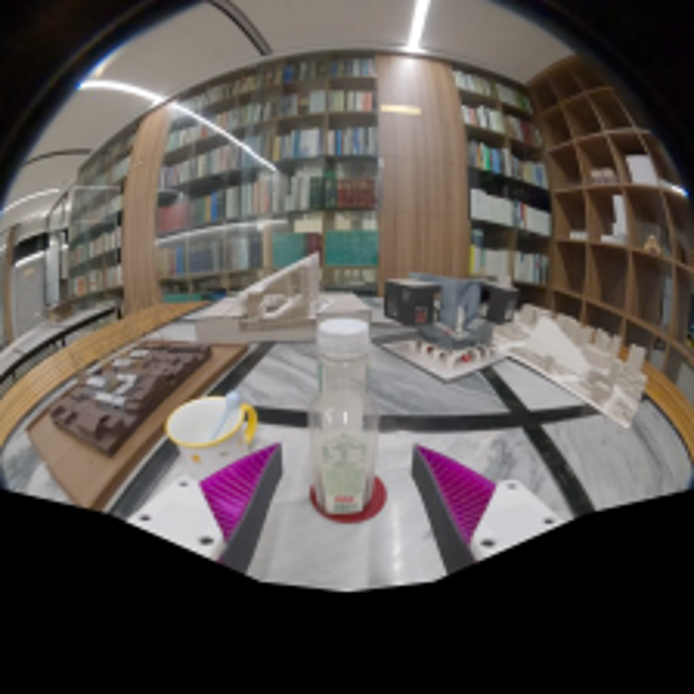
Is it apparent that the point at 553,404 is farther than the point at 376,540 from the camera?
Yes

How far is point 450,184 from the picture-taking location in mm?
1820

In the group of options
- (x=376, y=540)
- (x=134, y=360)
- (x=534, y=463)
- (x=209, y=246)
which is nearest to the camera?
(x=376, y=540)

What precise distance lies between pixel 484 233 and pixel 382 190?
116.9 cm

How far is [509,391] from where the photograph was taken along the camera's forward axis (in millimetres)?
506

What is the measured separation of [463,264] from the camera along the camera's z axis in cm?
205.2

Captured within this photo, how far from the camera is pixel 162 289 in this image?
2.320 metres

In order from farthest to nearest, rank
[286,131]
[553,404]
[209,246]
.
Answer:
[209,246], [286,131], [553,404]

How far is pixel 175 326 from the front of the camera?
0.967 metres

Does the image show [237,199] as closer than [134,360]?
No

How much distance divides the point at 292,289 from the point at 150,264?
8.026ft

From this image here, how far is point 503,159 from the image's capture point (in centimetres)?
167.3

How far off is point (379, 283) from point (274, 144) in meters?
1.574

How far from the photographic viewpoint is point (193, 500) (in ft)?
0.260

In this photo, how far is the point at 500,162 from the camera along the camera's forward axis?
169.2 centimetres

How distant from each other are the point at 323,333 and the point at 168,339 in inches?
34.47

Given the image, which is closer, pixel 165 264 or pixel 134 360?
pixel 134 360

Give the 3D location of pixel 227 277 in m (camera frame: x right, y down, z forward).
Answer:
(-1.100, -0.634, 2.267)

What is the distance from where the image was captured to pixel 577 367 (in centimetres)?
55.4

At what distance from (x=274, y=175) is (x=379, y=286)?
52.85 inches

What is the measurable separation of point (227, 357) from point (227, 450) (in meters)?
0.419

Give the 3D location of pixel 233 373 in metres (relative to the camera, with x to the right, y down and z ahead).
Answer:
(-0.263, 0.063, 0.588)

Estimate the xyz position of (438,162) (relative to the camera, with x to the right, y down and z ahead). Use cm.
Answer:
(75.1, -151.6, 176.1)
